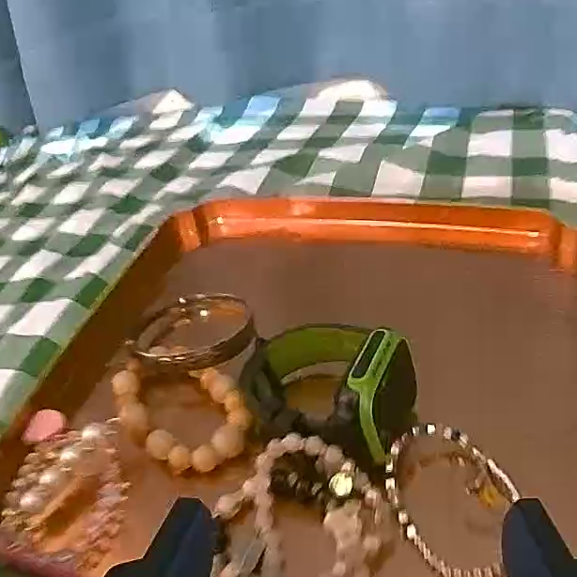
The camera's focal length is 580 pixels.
The way the copper tray at (489, 295) must go, vertically in the frame, to land at the green watch is down.
In distance from the camera, the copper tray at (489, 295) compared with the green watch is farther.
The green watch lies, in relation to the copper tray at (489, 295), on the left side of it in the image.
